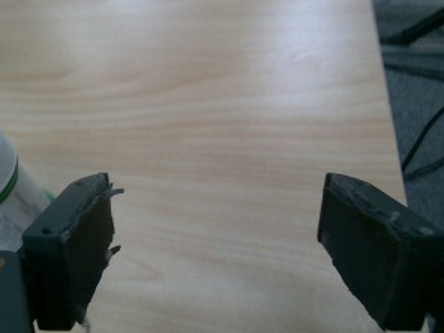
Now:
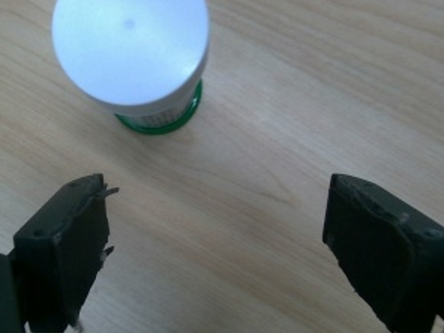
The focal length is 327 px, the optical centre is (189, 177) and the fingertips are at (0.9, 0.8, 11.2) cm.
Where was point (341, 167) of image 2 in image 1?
[191, 231]
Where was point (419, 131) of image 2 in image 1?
[246, 183]
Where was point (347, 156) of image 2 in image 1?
[194, 222]
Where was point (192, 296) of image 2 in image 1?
out of view
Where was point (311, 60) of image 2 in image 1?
[144, 167]
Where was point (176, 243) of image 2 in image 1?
out of view
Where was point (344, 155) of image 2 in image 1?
[191, 221]
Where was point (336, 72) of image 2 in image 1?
[165, 168]
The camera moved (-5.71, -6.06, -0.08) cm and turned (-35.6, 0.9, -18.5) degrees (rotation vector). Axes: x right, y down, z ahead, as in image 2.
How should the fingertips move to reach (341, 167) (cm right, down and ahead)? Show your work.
Same point in image 1: (191, 231)
Lens distortion: small
Without the rotation = (191, 231) rotated by (35.6, -0.9, 18.5) degrees = (203, 17)
Shift in y = 17 - 167 = -150 px
Pixels from centre = 17 - 177 = -160 px
Depth = (focal length * move down - pixels from centre * move ahead) / shift = (327 * (-6.06) - (-160) * (-0.08)) / (-150) = (-1981.62 - 12.8) / (-150) = -1994.42 / (-150) = 13.3 cm
Right of the camera = (x - centre x) * depth / focal length = (341 - 189) * 13.3 / 327 = 6.2 cm
Down from the camera = (y - centre y) * depth / focal length = (167 - 177) * 13.3 / 327 = -0.4 cm
From the fingertips = (right, down, depth) - fingertips = (6.2, -0.4, 13.3) - (0.9, 0.8, 11.2) = (5.3, -1.2, 2.1) cm
Between the fingers? no
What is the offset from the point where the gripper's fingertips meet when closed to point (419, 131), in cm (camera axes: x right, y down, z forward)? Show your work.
Same point in image 1: (246, 183)
Lens distortion: small
Without the rotation = (246, 183) rotated by (35.6, -0.9, 18.5) degrees = (283, -20)
Shift in y = -20 - 131 = -151 px
Pixels from centre = -20 - 177 = -197 px
Depth = (focal length * move down - pixels from centre * move ahead) / shift = (327 * (-6.06) - (-197) * (-0.08)) / (-151) = (-1981.62 - 15.76) / (-151) = -1997.38 / (-151) = 13.2 cm
Right of the camera = (x - centre x) * depth / focal length = (419 - 189) * 13.2 / 327 = 9.3 cm
Down from the camera = (y - centre y) * depth / focal length = (131 - 177) * 13.2 / 327 = -1.9 cm
From the fingertips = (right, down, depth) - fingertips = (9.3, -1.9, 13.2) - (0.9, 0.8, 11.2) = (8.4, -2.7, 2.0) cm
Between the fingers? no
